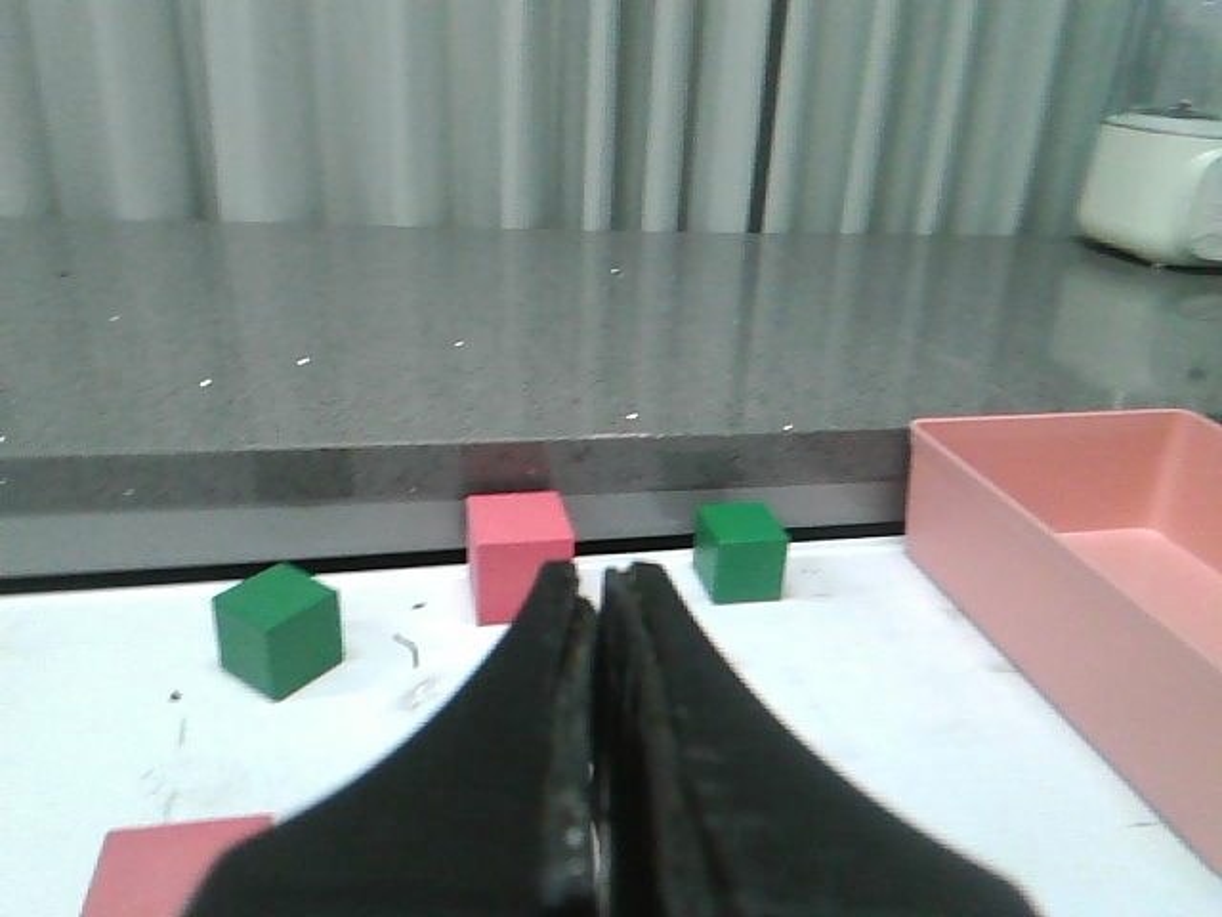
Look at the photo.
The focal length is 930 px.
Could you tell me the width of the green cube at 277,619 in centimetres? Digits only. 7.1
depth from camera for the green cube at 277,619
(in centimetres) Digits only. 49.3
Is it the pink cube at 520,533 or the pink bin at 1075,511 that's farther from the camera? pink bin
